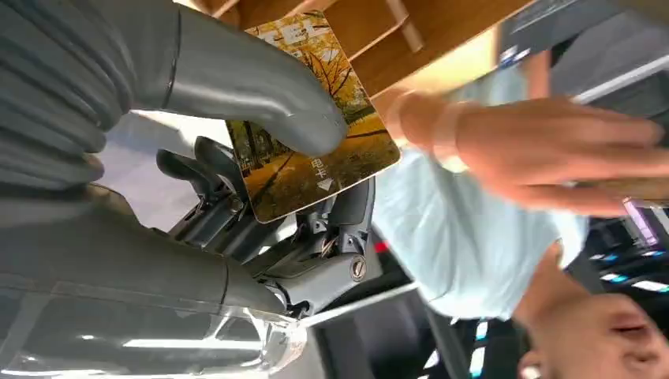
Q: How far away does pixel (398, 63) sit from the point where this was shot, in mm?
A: 260 millimeters
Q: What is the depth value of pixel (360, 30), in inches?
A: 9.5 inches
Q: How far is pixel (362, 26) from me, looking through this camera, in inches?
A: 9.5 inches
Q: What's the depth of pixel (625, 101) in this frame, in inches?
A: 123.7 inches
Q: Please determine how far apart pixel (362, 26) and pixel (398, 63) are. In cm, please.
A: 4.0 centimeters
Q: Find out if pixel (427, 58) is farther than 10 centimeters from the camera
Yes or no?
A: yes
